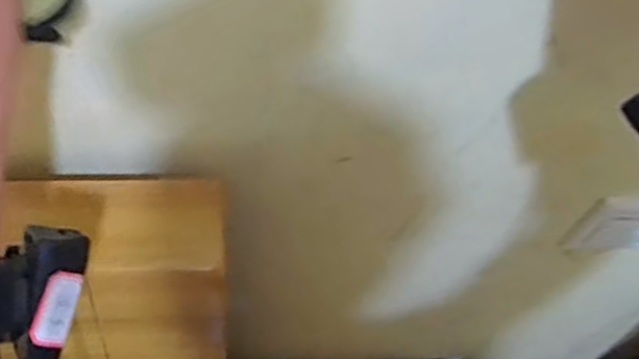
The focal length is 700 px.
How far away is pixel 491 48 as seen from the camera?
1.441ft

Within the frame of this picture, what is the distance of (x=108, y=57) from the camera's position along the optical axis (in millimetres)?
418

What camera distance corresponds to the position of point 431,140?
1.743 ft

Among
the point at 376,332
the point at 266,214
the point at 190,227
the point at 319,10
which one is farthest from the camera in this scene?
the point at 376,332

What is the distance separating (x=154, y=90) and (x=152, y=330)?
0.19 m

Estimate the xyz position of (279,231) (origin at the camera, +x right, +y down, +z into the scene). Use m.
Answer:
(-0.037, 0.048, 0.641)

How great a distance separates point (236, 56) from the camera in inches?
16.66

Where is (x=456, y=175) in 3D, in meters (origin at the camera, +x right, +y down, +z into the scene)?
(0.105, -0.004, 0.576)

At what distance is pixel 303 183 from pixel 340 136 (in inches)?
2.67

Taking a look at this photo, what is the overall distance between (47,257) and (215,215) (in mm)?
179

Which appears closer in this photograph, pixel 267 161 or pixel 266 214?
pixel 267 161

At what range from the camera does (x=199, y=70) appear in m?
0.43

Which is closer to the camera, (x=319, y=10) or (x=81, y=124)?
(x=319, y=10)

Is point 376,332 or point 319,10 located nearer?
point 319,10

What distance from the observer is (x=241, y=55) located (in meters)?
0.42

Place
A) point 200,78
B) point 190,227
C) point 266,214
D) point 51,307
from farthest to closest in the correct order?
point 266,214, point 190,227, point 200,78, point 51,307

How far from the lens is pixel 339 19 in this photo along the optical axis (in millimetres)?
405

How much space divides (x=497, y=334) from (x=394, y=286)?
296 millimetres

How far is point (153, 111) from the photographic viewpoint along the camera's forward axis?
46.9cm

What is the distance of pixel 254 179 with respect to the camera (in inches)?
21.81

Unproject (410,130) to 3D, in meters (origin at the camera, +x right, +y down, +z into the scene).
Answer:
(0.063, -0.035, 0.517)

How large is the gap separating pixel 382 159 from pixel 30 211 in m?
0.27

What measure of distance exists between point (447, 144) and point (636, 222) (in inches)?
7.62
